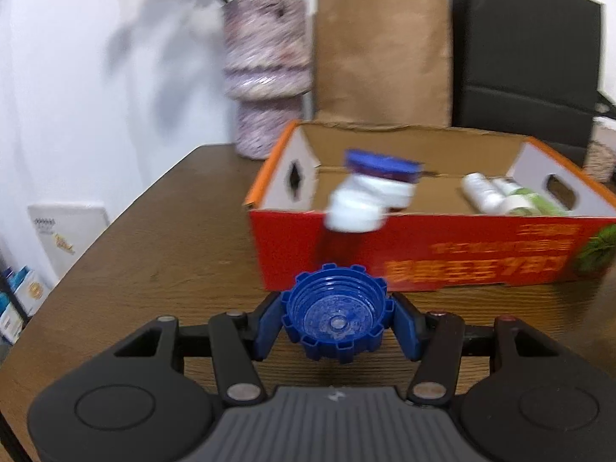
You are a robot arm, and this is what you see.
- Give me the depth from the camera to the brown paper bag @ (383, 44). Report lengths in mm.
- 405 millimetres from the camera.
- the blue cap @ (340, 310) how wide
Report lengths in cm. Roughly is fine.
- Around 5 centimetres, I'd say.
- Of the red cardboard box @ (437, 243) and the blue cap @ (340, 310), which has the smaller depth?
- The blue cap, it seems.
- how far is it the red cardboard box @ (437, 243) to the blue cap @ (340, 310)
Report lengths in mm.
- They're about 86 millimetres apart.
